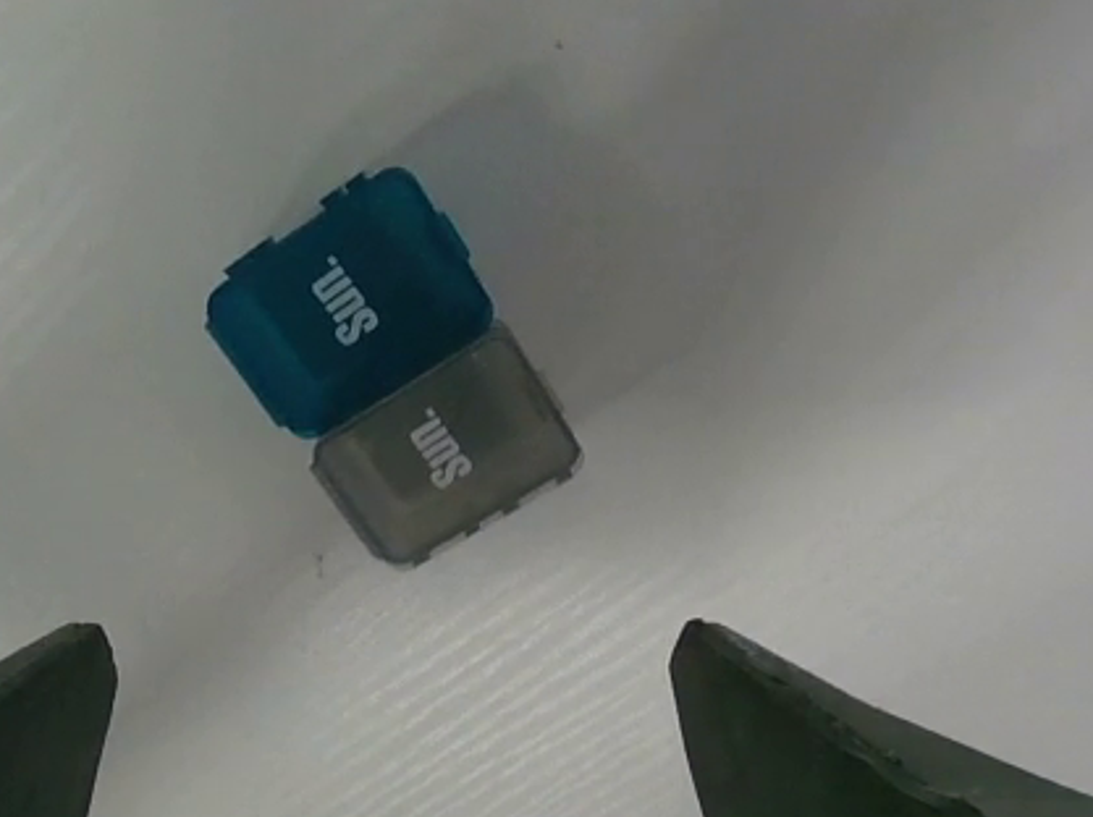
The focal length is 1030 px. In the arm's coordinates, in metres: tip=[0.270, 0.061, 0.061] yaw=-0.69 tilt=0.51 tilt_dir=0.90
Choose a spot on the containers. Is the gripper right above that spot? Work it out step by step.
Containers: at (391, 370)
Going straight down, the gripper lands at: (391, 580)
Offset right in the image ≈ 0.001 m
Offset up in the image ≈ 0.035 m
Image right, in the arm's axes = (cos(yaw), sin(yaw)) = (cos(-0.69), sin(-0.69)) = (0.771, -0.637)
Image up, in the arm's axes = (-sin(yaw), cos(yaw)) = (0.637, 0.771)
Move = offset right * image right + offset up * image up = 0.001 * (0.771, -0.637) + 0.035 * (0.637, 0.771) = (0.023, 0.026) m
New position = tip + move = (0.270, 0.061) + (0.023, 0.026) = (0.293, 0.087) m
Length of the move = sqrt(0.023^2 + 0.026^2) = 0.035 m
Lined up (within 0.02 m)? 0.035 >= 0.02, so no
